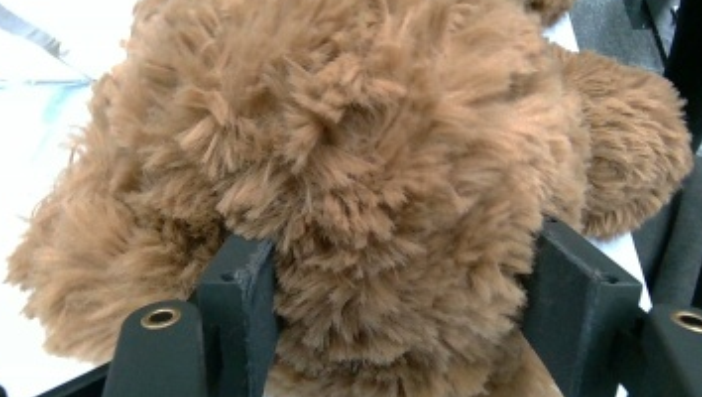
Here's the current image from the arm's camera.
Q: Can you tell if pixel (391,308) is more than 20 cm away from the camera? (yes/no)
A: No
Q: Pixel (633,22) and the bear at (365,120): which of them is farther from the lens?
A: Pixel (633,22)
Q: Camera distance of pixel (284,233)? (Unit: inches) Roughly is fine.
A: About 3 in
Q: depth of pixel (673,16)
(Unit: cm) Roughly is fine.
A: About 118 cm
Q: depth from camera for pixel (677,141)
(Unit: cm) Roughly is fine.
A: About 14 cm
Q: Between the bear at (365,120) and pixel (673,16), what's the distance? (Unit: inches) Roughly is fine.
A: About 59 in
